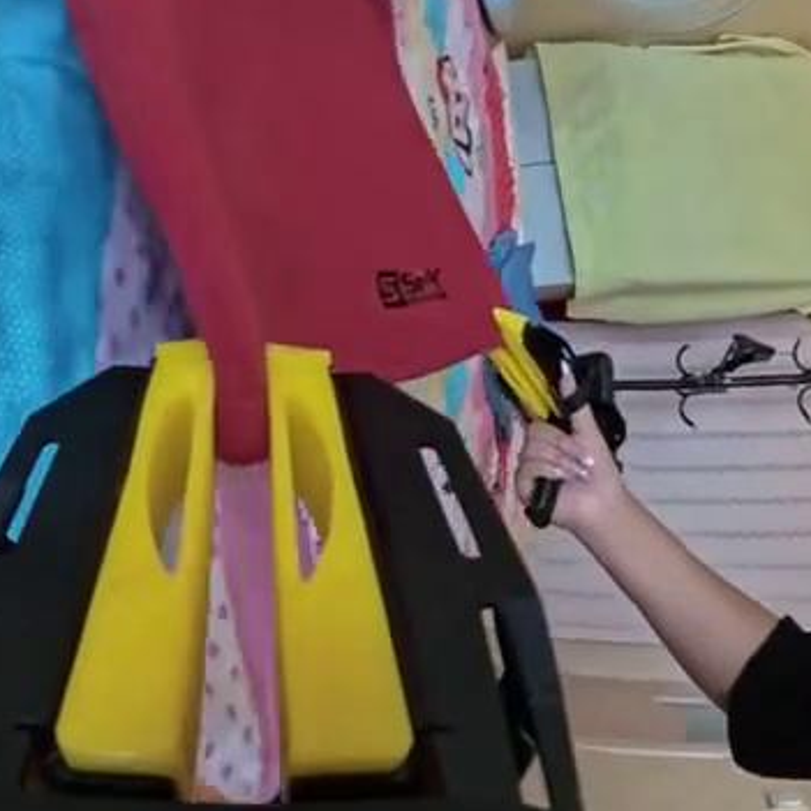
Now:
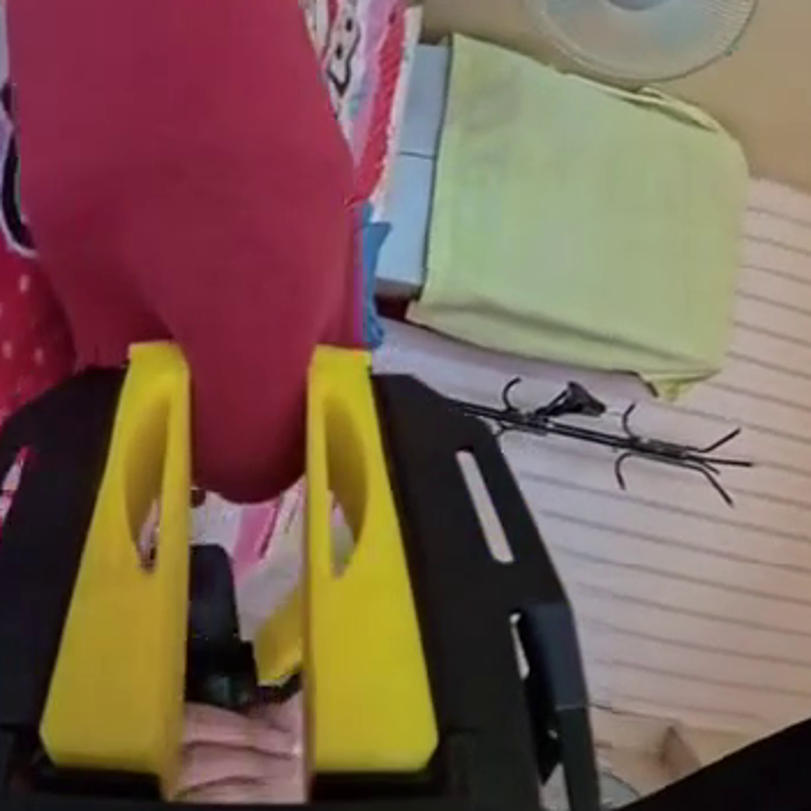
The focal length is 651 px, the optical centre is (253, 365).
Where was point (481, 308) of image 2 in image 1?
[635, 288]
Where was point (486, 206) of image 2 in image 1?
[611, 193]
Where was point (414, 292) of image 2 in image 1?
[568, 290]
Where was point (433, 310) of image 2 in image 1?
[591, 302]
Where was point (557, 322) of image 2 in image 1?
[709, 282]
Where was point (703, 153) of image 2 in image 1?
[792, 80]
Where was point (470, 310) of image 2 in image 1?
[625, 293]
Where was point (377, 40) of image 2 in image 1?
[480, 93]
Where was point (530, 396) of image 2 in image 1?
[701, 358]
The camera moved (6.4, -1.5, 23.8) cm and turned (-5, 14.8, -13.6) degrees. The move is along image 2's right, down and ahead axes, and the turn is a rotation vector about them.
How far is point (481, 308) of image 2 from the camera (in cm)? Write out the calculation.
Match in image 1: (635, 288)
Lens distortion: too large to triangulate
Estimated depth ≈ 245.3 cm
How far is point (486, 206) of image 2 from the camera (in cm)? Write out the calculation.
Match in image 1: (611, 193)
Lens distortion: too large to triangulate
Estimated depth ≈ 238.4 cm
